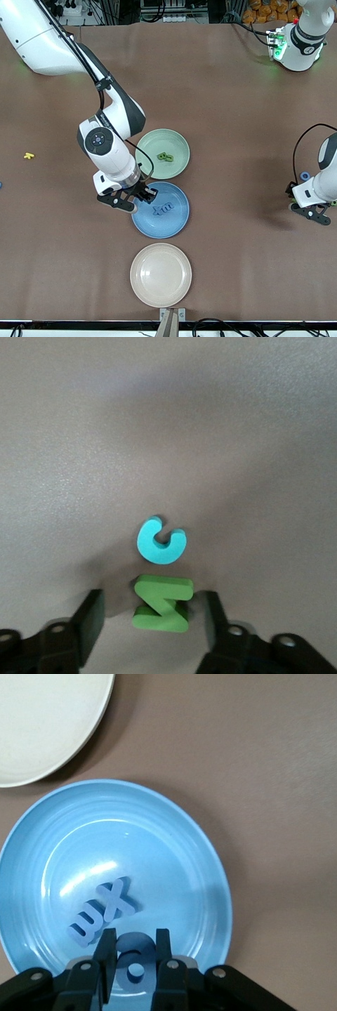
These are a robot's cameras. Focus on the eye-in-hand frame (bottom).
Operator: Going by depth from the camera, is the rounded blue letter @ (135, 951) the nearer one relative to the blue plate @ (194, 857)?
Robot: Yep
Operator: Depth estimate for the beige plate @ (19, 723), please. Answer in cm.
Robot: 23.4 centimetres
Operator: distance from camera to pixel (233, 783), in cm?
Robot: 20.6 centimetres
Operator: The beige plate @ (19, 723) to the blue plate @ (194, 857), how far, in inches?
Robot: 7.7 inches
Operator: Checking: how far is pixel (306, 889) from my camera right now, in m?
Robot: 0.200 metres
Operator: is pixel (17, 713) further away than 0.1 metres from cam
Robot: Yep
